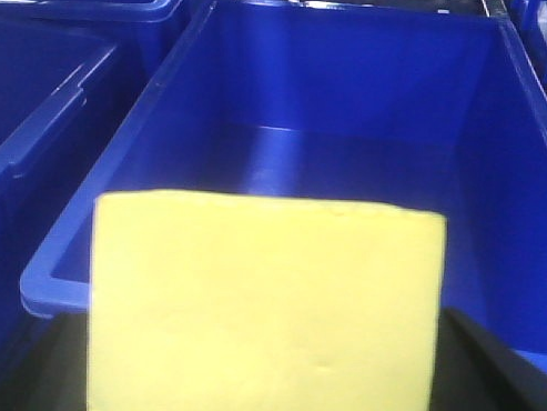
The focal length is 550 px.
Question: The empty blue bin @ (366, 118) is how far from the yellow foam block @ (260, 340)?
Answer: about 65.3 centimetres

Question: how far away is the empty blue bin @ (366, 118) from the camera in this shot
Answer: about 71.2 centimetres

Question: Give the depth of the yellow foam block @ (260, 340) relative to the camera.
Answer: about 8.5 centimetres

